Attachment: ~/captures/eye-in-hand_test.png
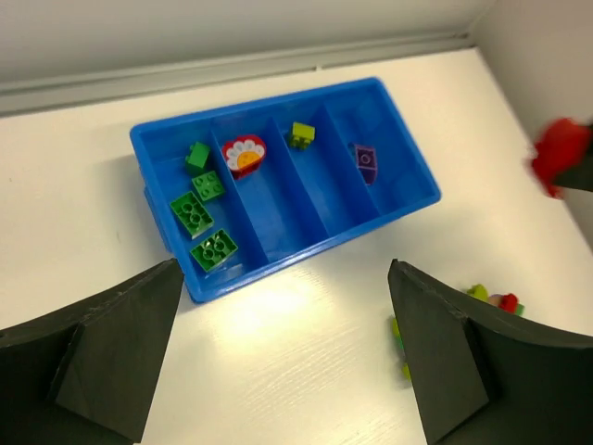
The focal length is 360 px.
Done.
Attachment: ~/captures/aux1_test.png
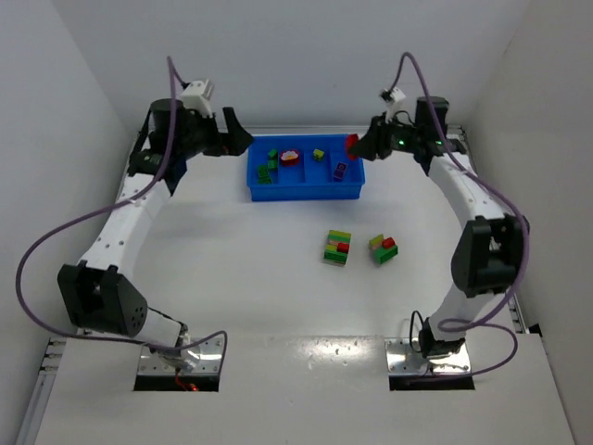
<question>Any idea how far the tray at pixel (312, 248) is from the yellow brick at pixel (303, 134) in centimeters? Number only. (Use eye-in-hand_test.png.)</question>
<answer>17.7</answer>
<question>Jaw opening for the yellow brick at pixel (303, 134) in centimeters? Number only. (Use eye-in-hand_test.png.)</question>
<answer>3.5</answer>
